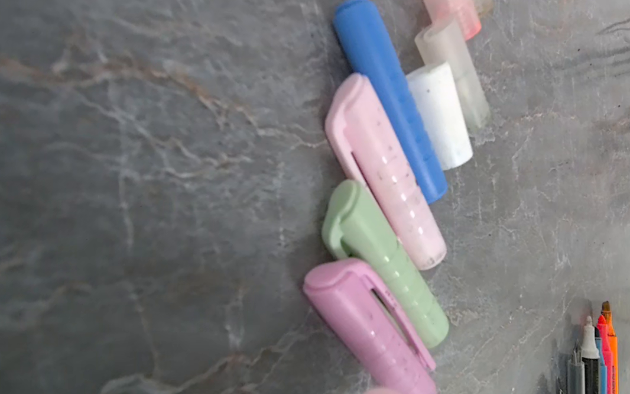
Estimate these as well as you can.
how far behind the spot at pixel 239,59, depth-wise, is the spot at pixel 598,246? In inches, please. Digits only. -> 8.0
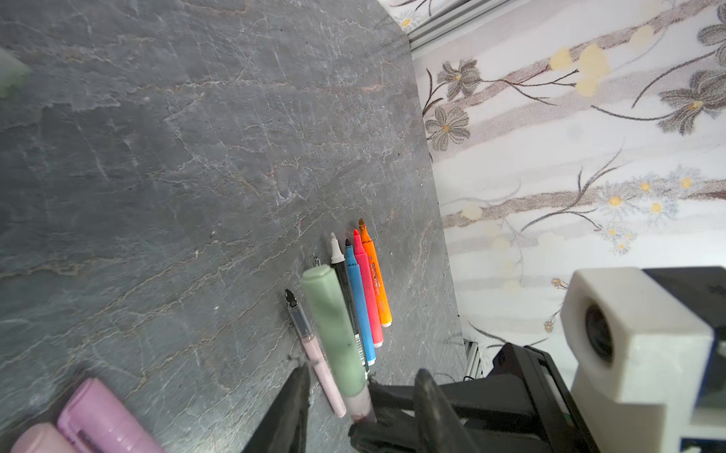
how far behind the spot at pixel 686,448, depth-wise, is the spot at pixel 646,159? In inches, please. Digits only. -> 16.9
